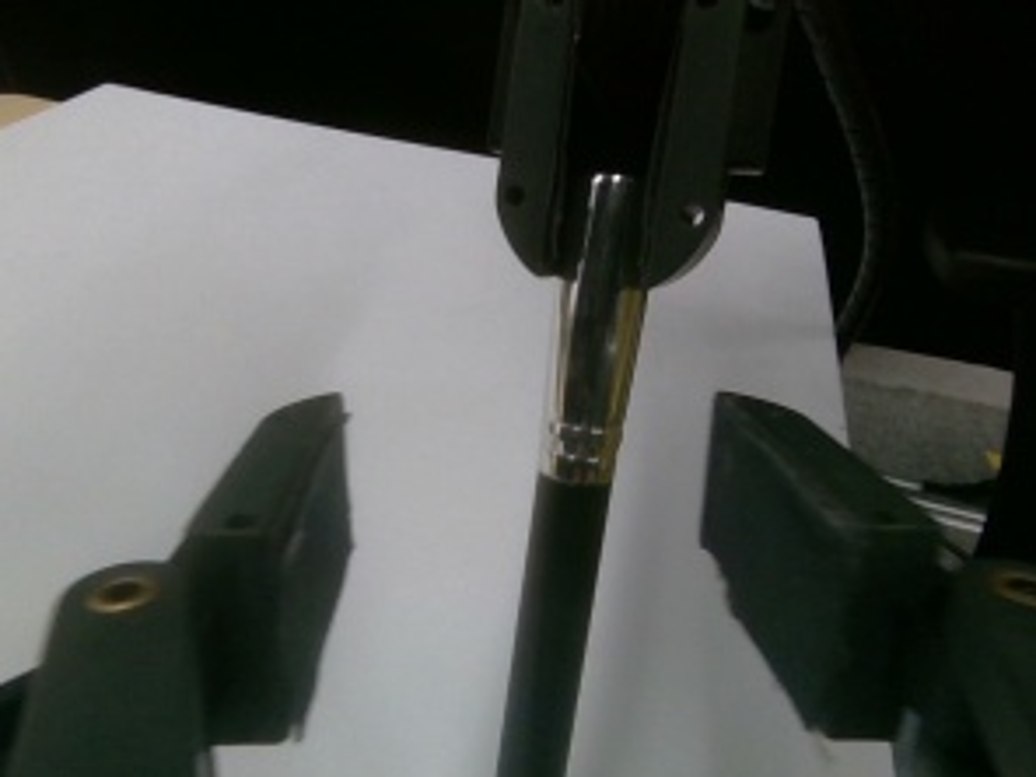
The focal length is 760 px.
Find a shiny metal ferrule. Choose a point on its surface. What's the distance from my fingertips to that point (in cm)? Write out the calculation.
Where the fingertips would meet: pixel (521, 452), depth ≈ 11.4 cm
Shiny metal ferrule: pixel (600, 299), depth ≈ 11.1 cm
Forward = object depth - fingertip depth = 11.1 - 11.4 = -0.3 cm
Right of the fingertips ≈ 1.1 cm
Down from the fingertips ≈ -2.3 cm
Distance = √(forward² + right² + down²) = √((-0.3)² + 1.1² + (-2.3)²) = 2.6 cm
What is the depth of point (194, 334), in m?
0.319
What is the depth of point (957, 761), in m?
0.064
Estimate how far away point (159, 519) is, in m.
0.240
